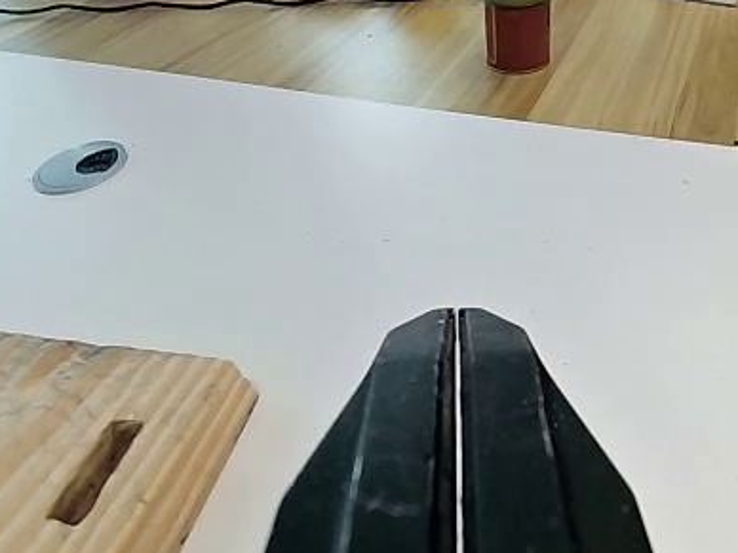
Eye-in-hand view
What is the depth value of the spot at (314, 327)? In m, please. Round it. 0.27 m
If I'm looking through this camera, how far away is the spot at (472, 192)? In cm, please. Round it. 33 cm
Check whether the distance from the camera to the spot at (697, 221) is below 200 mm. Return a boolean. false
